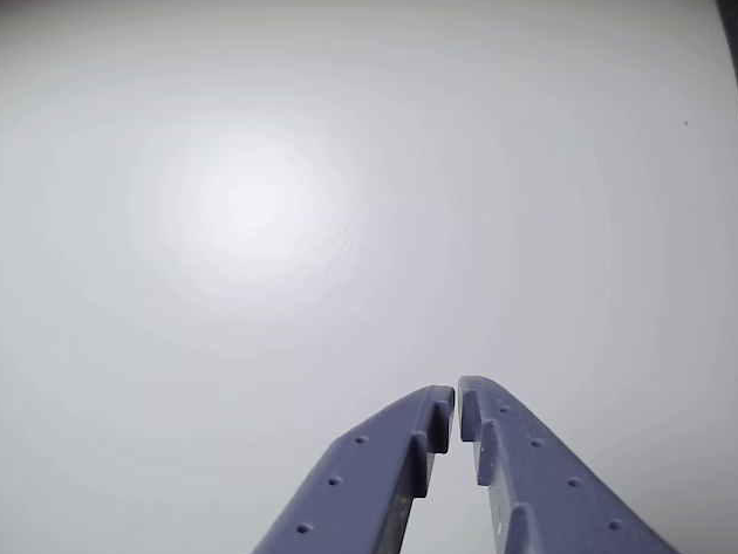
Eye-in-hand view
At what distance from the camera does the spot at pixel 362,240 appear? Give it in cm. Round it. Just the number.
30
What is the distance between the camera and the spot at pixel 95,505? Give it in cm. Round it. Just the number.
30
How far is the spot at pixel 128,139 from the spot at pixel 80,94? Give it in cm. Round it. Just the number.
5
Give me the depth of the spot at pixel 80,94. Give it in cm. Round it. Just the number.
32
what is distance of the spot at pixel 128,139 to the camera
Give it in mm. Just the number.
314
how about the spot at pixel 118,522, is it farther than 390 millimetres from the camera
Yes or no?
no
